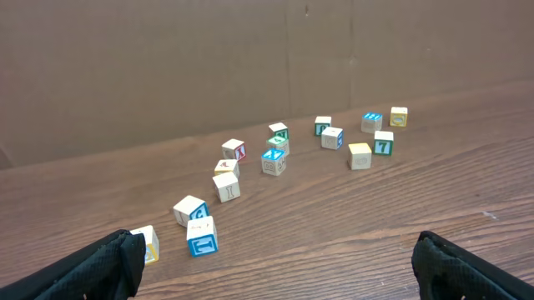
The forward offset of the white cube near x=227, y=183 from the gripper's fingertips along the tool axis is 0.253 meters.
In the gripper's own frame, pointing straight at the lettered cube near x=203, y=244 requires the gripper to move down.
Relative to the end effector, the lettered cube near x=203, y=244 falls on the left.
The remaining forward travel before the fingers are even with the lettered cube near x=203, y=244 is 0.156 meters.
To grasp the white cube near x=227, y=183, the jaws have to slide left.
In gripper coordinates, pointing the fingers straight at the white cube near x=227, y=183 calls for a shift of 0.057 meters left and 0.139 meters down.
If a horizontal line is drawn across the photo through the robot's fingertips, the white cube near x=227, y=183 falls above it.
